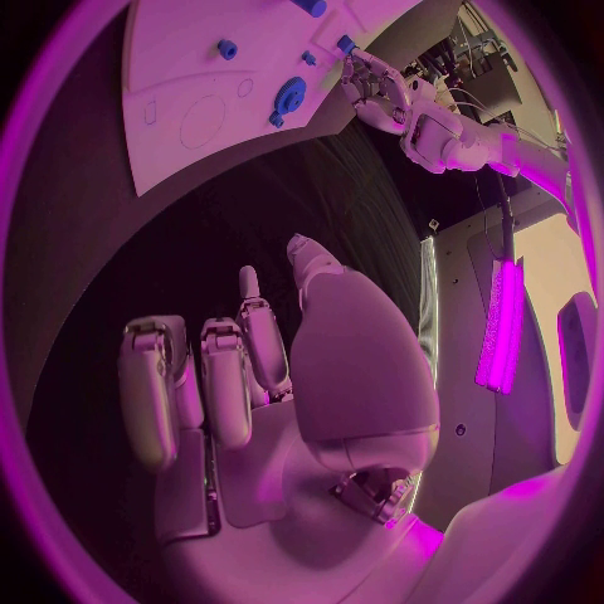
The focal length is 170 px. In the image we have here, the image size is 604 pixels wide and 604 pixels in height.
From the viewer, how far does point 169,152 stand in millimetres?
135

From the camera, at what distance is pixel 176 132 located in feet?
0.401

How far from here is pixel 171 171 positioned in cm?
16.1
